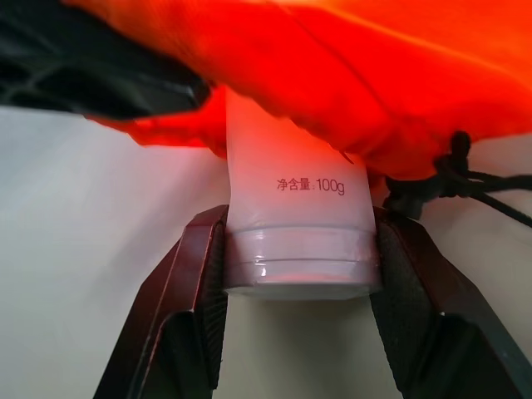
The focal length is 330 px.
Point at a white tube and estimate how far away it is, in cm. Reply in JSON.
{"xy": [291, 216], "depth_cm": 7.5}
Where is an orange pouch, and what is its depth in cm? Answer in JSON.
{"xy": [349, 75], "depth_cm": 6.1}
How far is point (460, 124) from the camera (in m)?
0.067
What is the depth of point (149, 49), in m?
0.056
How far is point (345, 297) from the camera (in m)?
0.087
